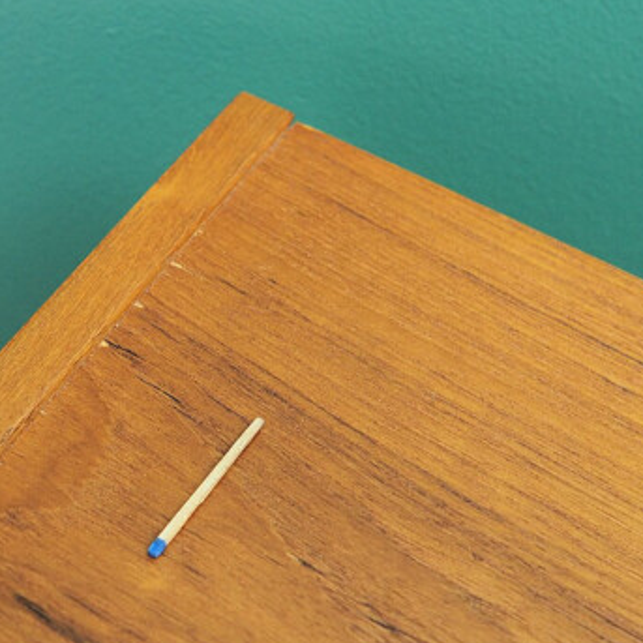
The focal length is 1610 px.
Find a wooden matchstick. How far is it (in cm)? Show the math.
Position in the image: (203, 490)
Edge pixels: (150, 555), (261, 418)
Span in pixels = √((261 - 150)² + (555 - 418)²) = 176 px
Real span ≈ 4.1 cm
Depth = focal length · real span / span in pixels = 1610 · 4.1 / 176 = 37.5 cm
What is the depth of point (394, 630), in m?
0.364
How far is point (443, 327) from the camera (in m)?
0.418
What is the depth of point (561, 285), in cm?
43.0
